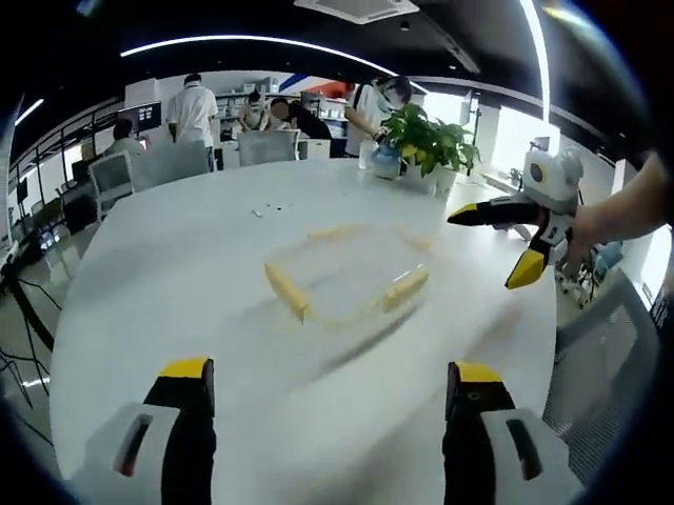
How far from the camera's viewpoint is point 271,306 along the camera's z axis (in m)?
0.250

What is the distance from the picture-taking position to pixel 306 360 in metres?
0.196

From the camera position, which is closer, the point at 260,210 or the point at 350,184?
the point at 260,210

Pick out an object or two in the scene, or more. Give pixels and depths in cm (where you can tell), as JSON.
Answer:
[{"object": "potted plant", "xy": [427, 143], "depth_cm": 64.0}, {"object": "white round table", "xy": [190, 262], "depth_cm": 30.1}, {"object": "clear plastic container", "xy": [348, 277]}]

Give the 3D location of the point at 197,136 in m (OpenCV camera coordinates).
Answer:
(-1.509, -1.372, 1.838)

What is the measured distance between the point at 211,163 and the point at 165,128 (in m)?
0.850

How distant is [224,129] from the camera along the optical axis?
421.9 centimetres

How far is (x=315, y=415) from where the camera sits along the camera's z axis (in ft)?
0.495

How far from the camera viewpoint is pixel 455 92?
3675mm

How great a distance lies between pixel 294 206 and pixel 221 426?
46.8cm

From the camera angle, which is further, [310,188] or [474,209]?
[310,188]

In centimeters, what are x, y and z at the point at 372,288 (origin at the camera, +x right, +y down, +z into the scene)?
(5.0, 3.7, 29.1)

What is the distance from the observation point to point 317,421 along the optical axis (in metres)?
0.146

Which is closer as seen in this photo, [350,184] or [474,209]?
[474,209]

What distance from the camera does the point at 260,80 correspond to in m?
3.893

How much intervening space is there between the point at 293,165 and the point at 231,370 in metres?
0.949

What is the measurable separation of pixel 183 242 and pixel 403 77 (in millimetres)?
1771

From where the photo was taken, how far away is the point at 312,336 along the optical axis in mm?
222
